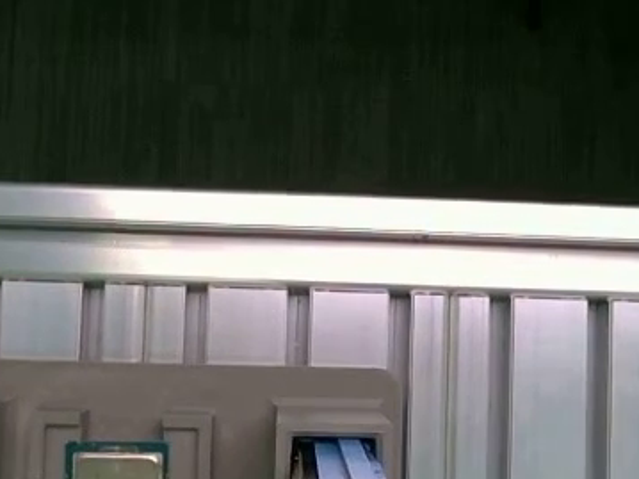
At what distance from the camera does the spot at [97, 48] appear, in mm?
1111
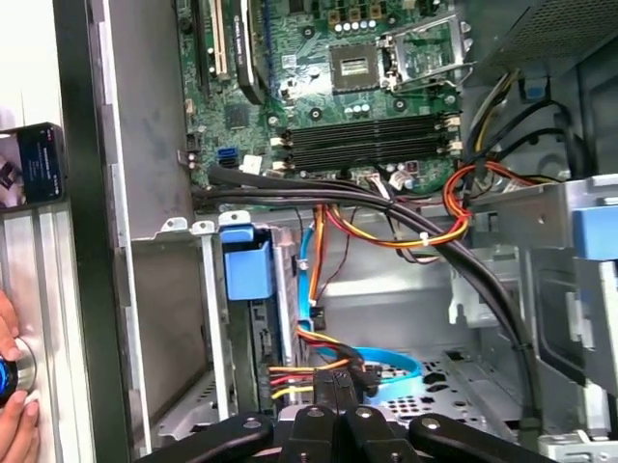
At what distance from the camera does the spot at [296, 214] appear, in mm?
354
